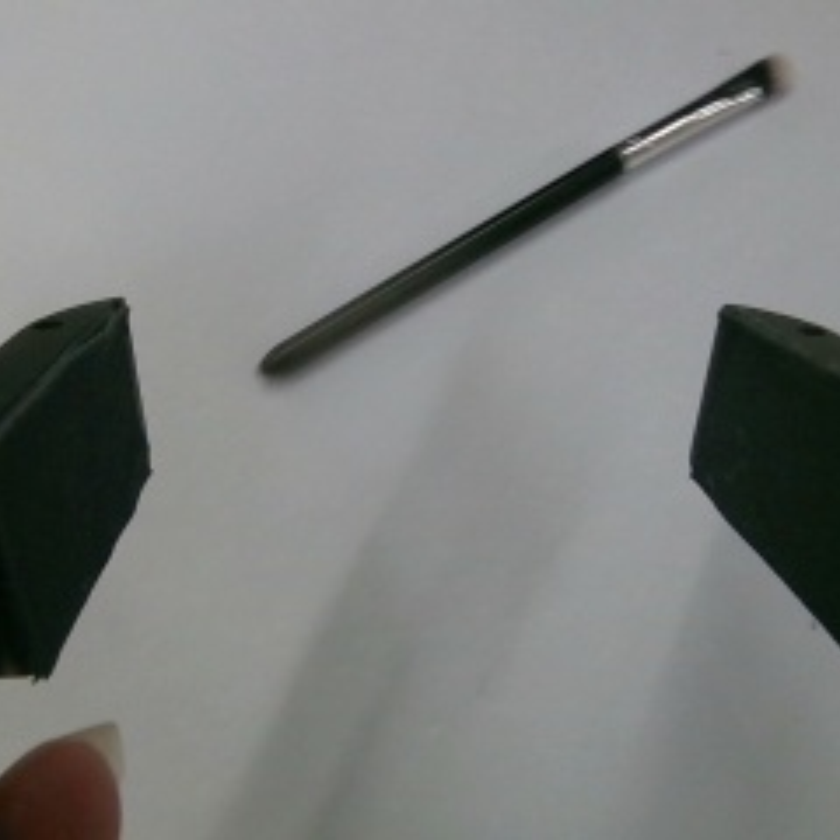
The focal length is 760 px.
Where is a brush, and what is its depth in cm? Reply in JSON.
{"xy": [523, 215], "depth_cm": 18.5}
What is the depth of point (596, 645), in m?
0.152
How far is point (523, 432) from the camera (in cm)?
16.9
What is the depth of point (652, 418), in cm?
16.7
